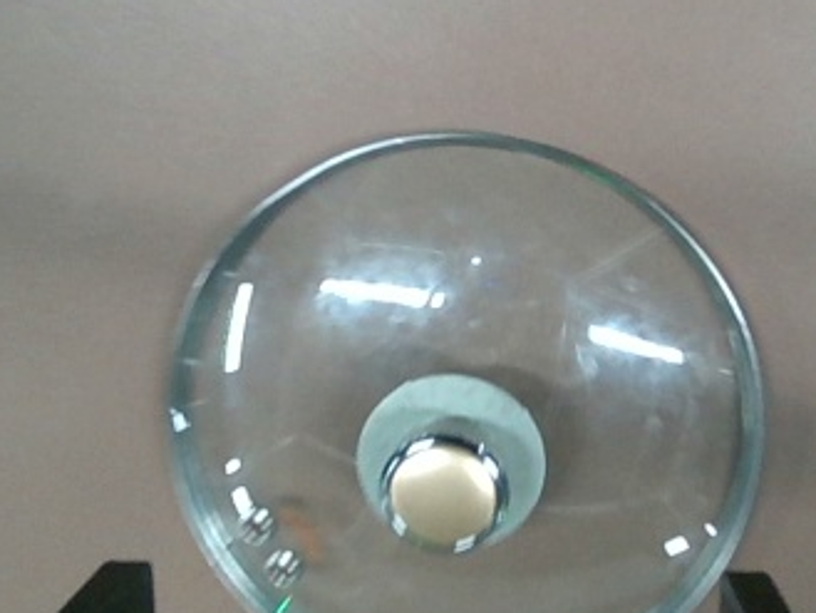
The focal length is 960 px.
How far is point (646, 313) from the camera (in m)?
0.379
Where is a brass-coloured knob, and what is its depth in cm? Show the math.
Location: (452, 490)
Edges: (388, 496), (497, 496)
Apparent span = 497 - 388 = 109 px
True span ~ 3.9 cm
Distance from the camera = focal length * true span / apparent span = 960 * 3.9 / 109 = 34.3 cm
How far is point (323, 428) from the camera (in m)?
0.396
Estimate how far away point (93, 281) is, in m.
0.393
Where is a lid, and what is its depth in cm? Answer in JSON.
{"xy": [467, 398], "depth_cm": 35.4}
